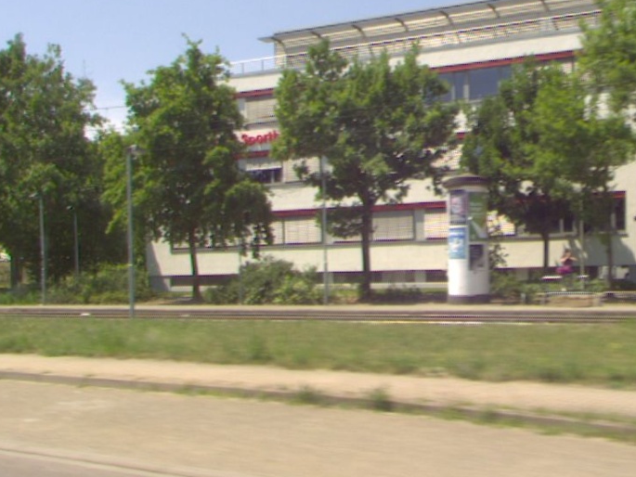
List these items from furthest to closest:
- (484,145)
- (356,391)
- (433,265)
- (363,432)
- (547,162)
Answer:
(433,265) > (484,145) > (547,162) > (356,391) > (363,432)

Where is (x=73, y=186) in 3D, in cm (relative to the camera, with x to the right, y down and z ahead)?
(-1093, -224, 4342)

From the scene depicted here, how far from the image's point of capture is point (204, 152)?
38518mm

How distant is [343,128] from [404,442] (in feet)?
89.3

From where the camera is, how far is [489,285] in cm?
3808

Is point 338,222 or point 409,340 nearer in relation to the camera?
point 409,340

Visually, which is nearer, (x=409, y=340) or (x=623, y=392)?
(x=623, y=392)

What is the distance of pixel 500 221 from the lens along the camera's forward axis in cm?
4301

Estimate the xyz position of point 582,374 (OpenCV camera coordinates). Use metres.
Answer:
(3.15, 1.55, 10.50)

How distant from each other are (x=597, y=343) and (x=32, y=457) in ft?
29.2

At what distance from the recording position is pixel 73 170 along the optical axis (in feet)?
148

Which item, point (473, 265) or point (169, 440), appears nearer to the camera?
point (169, 440)

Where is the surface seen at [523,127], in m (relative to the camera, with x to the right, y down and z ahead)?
(8.66, -4.51, 37.81)

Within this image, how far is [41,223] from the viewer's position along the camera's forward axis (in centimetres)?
4455

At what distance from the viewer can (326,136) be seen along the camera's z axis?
34225mm

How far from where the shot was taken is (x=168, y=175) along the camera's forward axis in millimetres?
37839

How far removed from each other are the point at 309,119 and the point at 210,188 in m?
6.12

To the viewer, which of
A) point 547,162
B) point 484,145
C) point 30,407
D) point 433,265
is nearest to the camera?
point 30,407

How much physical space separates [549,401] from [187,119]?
31302mm

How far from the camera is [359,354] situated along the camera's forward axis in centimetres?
1376

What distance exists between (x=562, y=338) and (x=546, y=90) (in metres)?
18.3

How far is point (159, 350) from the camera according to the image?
15530 millimetres

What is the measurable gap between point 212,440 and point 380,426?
1629 millimetres
